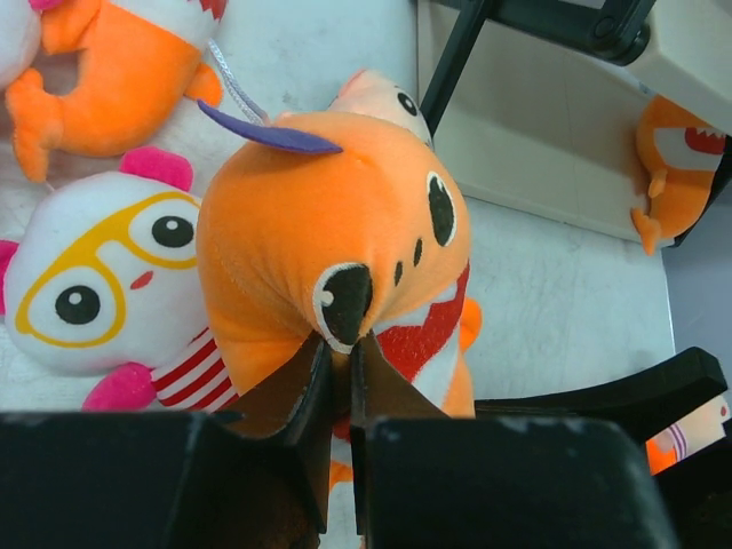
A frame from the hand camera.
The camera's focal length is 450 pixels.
In this image, the depth of point (265, 140) is roughly 0.120 m.
The range from the camera to point (646, 429) is 0.193 m.
The actual distance between point (93, 353) and point (515, 65) is close to 0.527 m.
